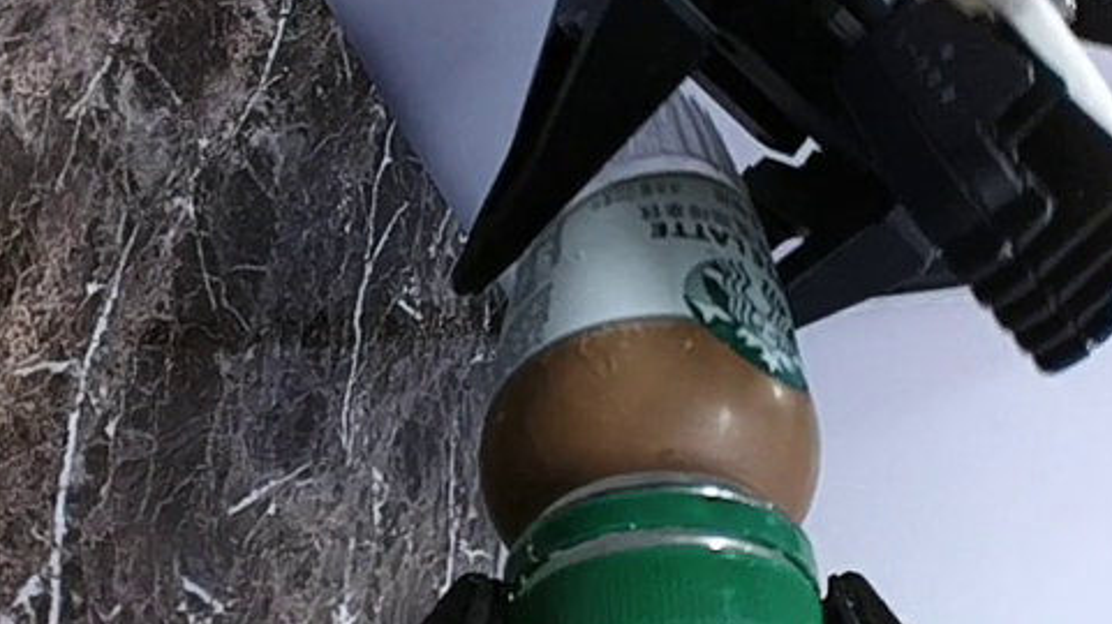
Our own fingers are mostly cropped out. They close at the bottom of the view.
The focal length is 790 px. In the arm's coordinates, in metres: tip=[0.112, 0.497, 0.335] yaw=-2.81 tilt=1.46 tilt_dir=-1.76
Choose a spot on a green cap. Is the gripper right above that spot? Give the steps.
Green cap: at (666, 611)
Spot straight below the gripper: left of the image
Gap right in the image ≈ -0.023 m (as if seen from straight overhead; perspective puts the point's pixel right of the landing spot)
Gap up in the image ≈ -0.002 m
Image right, in the arm's axes = (cos(yaw), sin(yaw)) = (cos(-2.81), sin(-2.81)) = (-0.946, -0.326)
Image up, in the arm's axes = (-sin(yaw), cos(yaw)) = (0.326, -0.946)
Move = gap right × image right + gap up × image up = -0.023 × (-0.946, -0.326) + (-0.002) × (0.326, -0.946) = (0.021, 0.009) m
Target = tip + move = (0.112, 0.497) + (0.021, 0.009) = (0.133, 0.506) m
Length of the move = √(0.021² + 0.009²) = 0.023 m
Lined up (within 0.02 m)? 0.023 ≥ 0.02, so no
